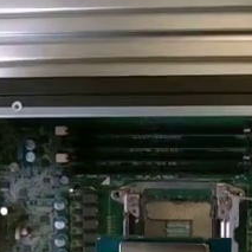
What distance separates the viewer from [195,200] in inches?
14.17

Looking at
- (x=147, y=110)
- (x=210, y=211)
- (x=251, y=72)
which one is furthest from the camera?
(x=251, y=72)

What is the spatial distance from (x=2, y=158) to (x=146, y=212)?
0.402 ft

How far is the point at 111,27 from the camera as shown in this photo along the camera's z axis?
394 millimetres

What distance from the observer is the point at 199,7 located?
391 millimetres

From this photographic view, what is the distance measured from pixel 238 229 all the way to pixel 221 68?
132 mm

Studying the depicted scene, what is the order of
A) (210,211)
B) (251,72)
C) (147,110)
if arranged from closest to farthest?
1. (147,110)
2. (210,211)
3. (251,72)

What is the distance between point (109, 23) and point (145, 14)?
0.030m

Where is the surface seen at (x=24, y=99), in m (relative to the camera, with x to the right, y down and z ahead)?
(-0.047, -0.012, 0.219)

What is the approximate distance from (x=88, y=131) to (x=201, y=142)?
0.291 ft

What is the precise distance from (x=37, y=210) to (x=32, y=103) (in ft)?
0.567

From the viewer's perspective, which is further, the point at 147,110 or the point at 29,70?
the point at 29,70

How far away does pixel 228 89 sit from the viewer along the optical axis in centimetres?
21.1

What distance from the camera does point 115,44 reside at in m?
0.394

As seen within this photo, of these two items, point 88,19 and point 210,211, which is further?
point 88,19

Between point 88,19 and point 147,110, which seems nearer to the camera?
point 147,110

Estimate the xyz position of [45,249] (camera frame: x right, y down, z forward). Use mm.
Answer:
(-65, 99, 369)

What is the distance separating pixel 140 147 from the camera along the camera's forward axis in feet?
1.196

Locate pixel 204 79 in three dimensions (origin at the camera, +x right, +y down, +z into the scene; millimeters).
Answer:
(35, -20, 212)

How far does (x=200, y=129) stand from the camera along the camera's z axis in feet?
1.186

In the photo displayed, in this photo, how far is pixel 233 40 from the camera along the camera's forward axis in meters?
0.388

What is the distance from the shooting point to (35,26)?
15.66 inches

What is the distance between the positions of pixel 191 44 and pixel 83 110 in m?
0.198
